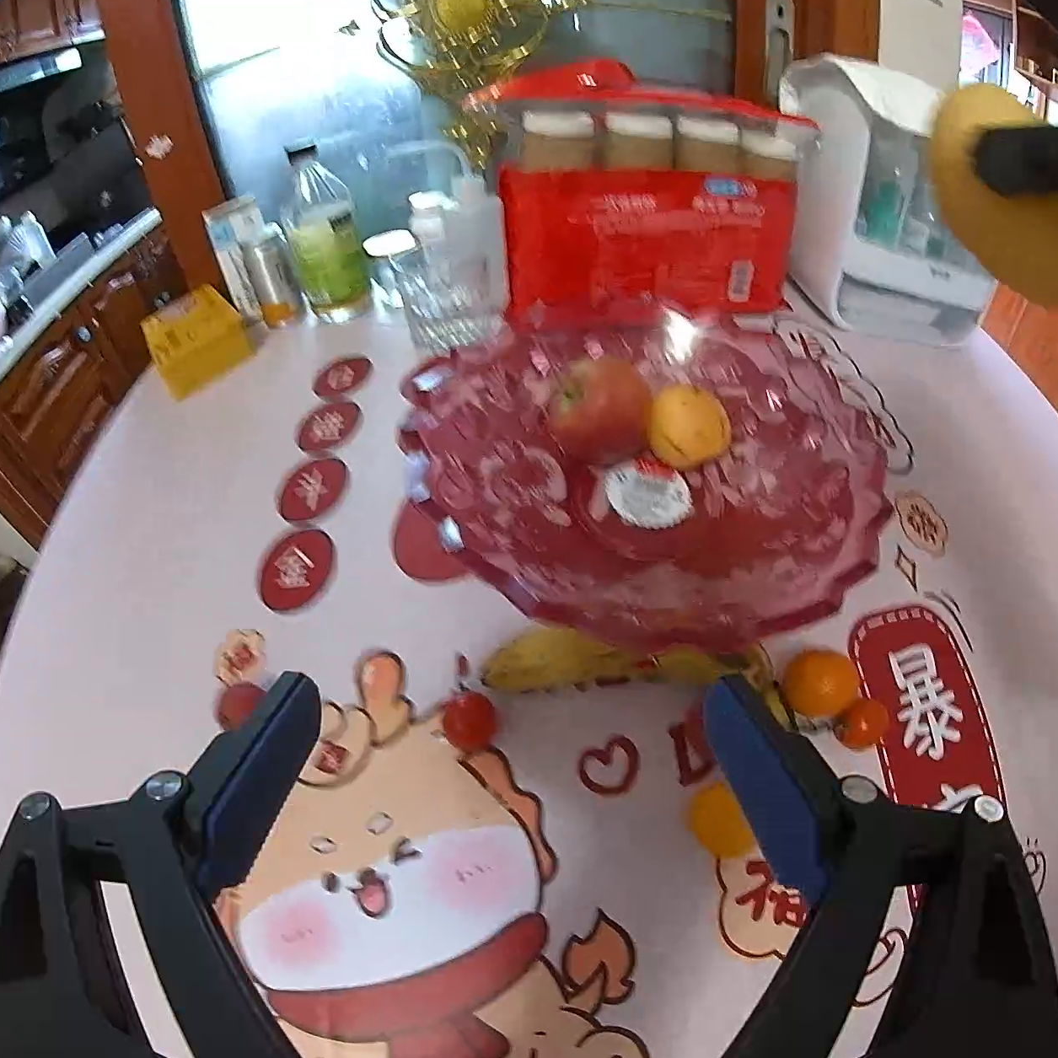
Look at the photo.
<question>Compare the depth of the cherry tomato at (862, 727) and the white appliance at (877, 259). Which is farther?
(A) the cherry tomato (B) the white appliance</question>
<answer>(B)</answer>
<question>How wide is the apple at (600, 407), so I know how far to open the claw?
(A) 1.5 inches (B) 1.0 inches (C) 0.6 inches (D) 2.4 inches</question>
<answer>(D)</answer>
<question>I want to know how far the apple at (600, 407) is from the camera.
(A) 5.2 inches (B) 1.1 inches (C) 11.4 inches (D) 2.4 inches</question>
<answer>(C)</answer>
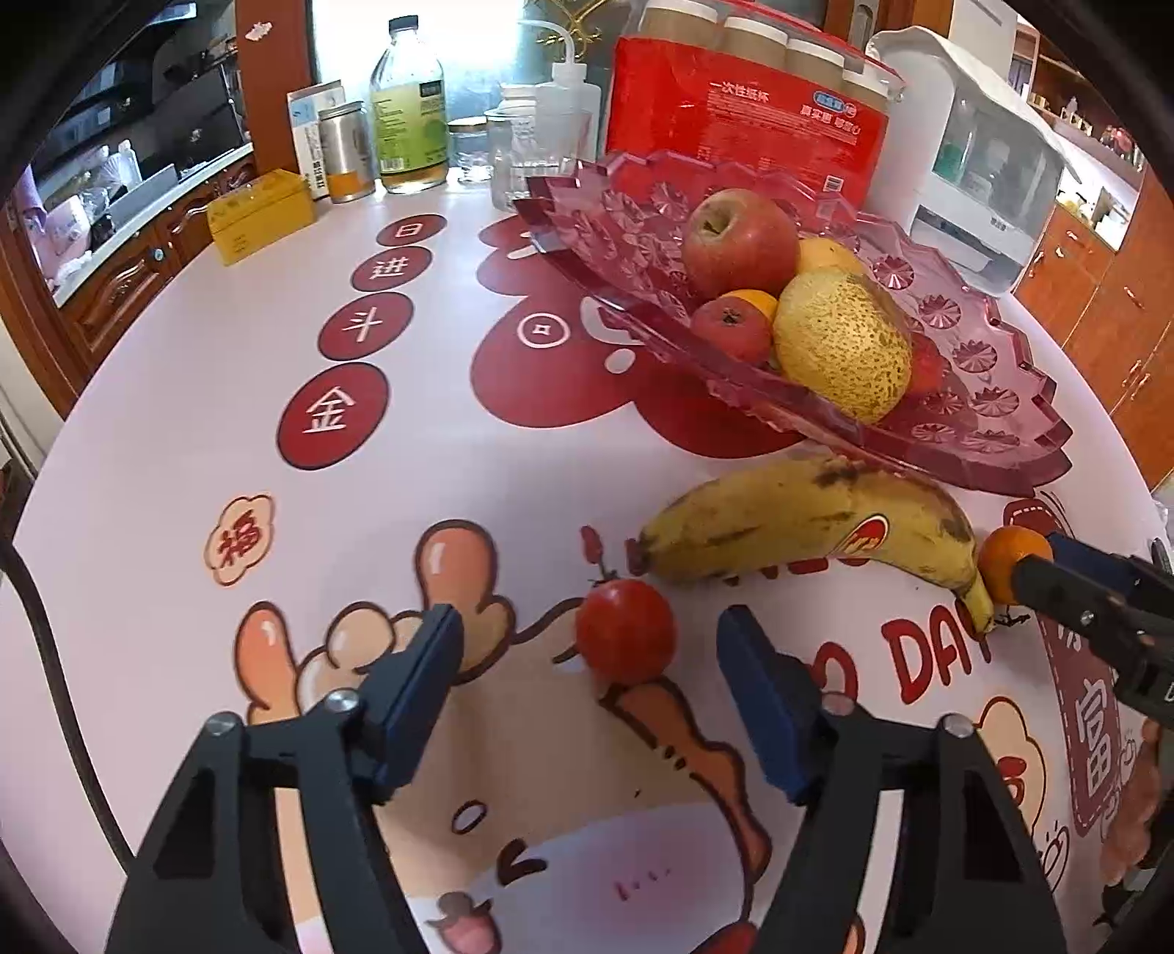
<question>Compare the depth of the banana and the red apple at (739, 240). Which is farther?
(A) the red apple (B) the banana</question>
<answer>(A)</answer>
<question>How wide is the cherry tomato at (625, 627), so I know how far to open the claw?
(A) 0.6 inches (B) 0.2 inches (C) 1.0 inches (D) 0.4 inches</question>
<answer>(C)</answer>
<question>I want to know how far the cherry tomato at (625, 627) is from the camera.
(A) 4.2 inches (B) 7.1 inches</question>
<answer>(A)</answer>
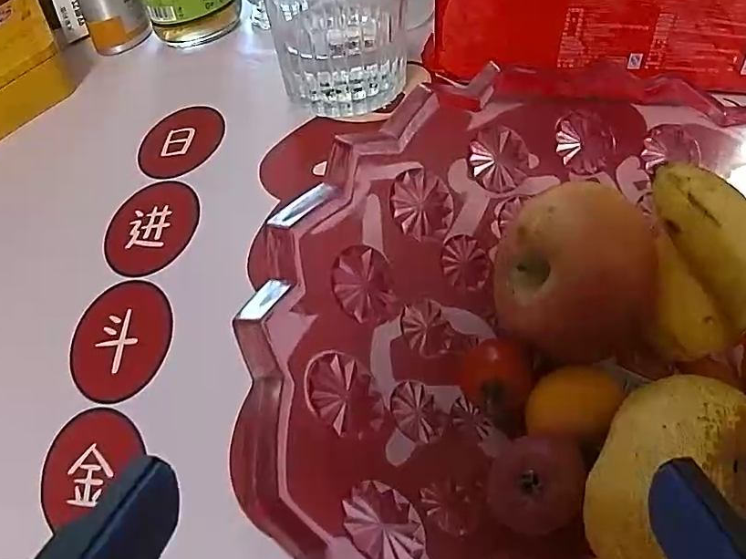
<question>Compare the depth of the red apple at (575, 255) and the yellow box. Which is farther?
(A) the red apple (B) the yellow box</question>
<answer>(B)</answer>
<question>How wide is the red apple at (575, 255), so I know how far to open the claw?
(A) 2.2 inches (B) 1.2 inches</question>
<answer>(A)</answer>
